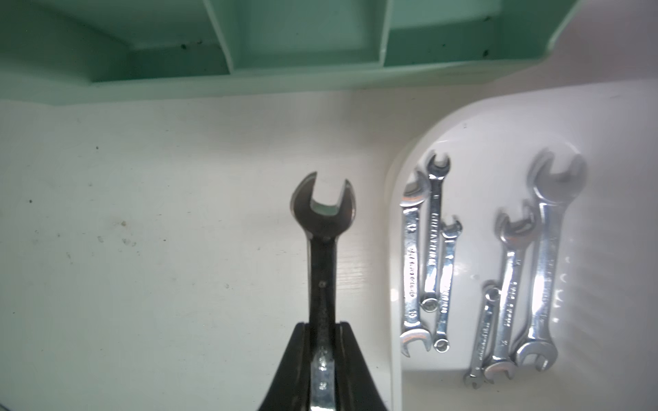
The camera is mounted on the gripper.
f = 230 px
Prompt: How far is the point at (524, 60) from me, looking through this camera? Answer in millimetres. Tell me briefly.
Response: Looks like 116 mm.

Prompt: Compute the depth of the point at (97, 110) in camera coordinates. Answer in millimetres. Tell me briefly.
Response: Roughly 173 mm.

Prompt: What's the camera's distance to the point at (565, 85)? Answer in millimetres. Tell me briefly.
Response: 154 mm from the camera.

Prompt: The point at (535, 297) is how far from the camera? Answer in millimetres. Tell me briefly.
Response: About 188 mm.

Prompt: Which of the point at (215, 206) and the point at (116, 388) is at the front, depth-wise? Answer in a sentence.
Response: That would be the point at (215, 206).

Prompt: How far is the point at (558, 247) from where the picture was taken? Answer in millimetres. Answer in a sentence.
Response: I'd say 178 mm.

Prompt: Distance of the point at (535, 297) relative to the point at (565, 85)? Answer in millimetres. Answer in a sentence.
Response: The distance is about 151 mm.

